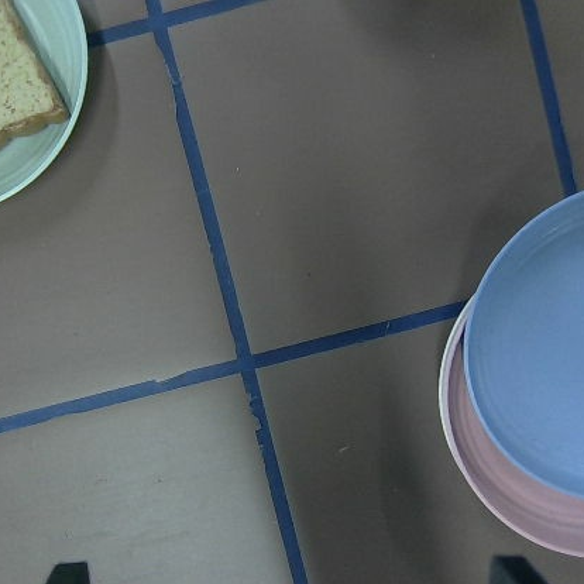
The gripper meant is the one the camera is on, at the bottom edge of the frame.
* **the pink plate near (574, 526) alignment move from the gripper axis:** 21 cm right; 10 cm down
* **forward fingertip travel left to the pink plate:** 27 cm
